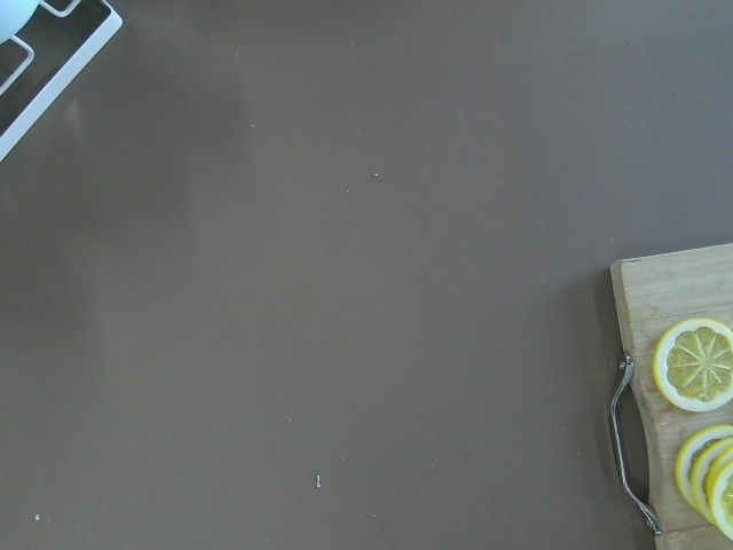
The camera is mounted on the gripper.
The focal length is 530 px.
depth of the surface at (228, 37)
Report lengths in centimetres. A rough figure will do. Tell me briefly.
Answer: The surface at (228, 37) is at a depth of 37 cm.
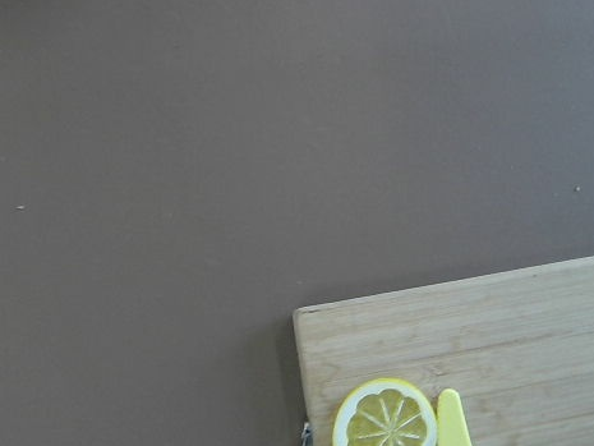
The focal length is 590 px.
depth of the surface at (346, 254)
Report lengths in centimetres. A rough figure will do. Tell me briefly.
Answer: The surface at (346, 254) is at a depth of 36 cm.
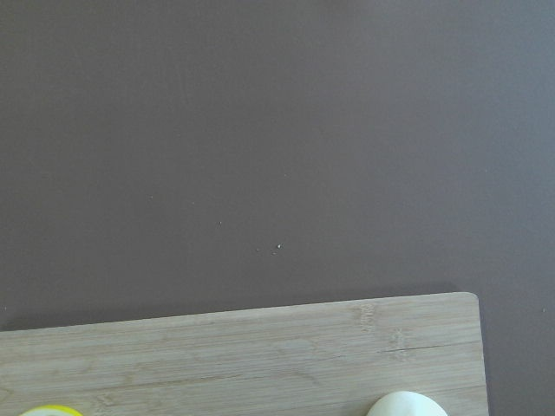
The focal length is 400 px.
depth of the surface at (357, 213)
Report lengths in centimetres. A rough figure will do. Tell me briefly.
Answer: The surface at (357, 213) is at a depth of 30 cm.
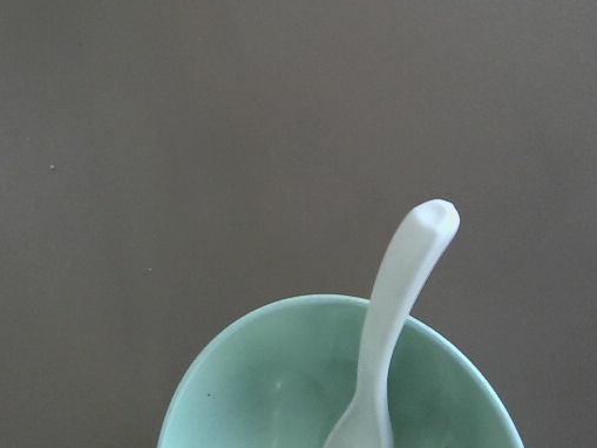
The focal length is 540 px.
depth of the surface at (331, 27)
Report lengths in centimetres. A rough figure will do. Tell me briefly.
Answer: The surface at (331, 27) is at a depth of 28 cm.
